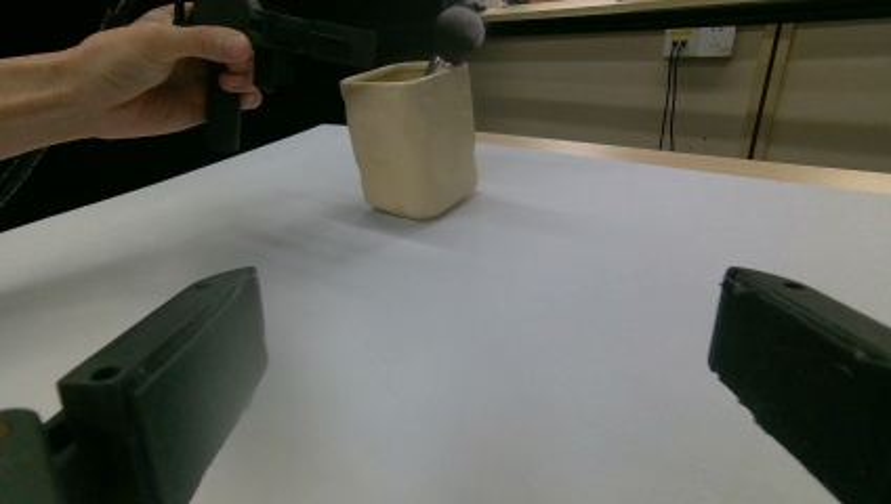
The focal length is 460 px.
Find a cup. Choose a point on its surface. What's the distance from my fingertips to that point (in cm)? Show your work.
Where the fingertips would meet: at (480, 277), depth ≈ 11.2 cm
Cup: at (410, 108), depth ≈ 31.6 cm
Ahead = object depth - fingertip depth = 31.6 - 11.2 = 20.4 cm
Right of the fingertips ≈ -3.2 cm
Down from the fingertips ≈ -10.6 cm
Distance = √(ahead² + right² + down²) = √(20.4² + (-3.2)² + (-10.6)²) = 23.2 cm
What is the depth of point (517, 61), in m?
1.584
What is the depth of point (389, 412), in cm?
20.3
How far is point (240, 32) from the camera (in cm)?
29.0
